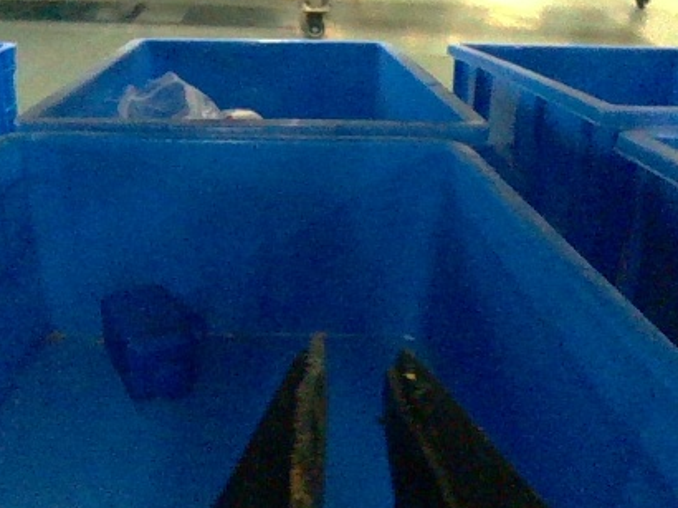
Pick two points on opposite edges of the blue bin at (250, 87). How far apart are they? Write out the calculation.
Real size: about 34.1 cm
Edge pixels: (76, 83), (449, 93)
Apparent size = sqrt((449 - 76)^2 + (93 - 83)^2) = 373 px
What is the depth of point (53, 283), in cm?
49.0
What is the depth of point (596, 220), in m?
0.523
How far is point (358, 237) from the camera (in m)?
0.483
